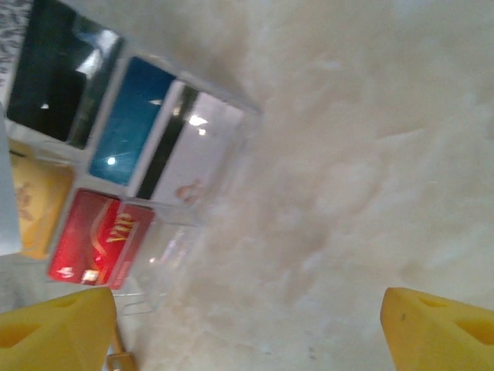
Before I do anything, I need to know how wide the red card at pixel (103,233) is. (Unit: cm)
5.5 cm
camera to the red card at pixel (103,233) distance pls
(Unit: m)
0.229 m
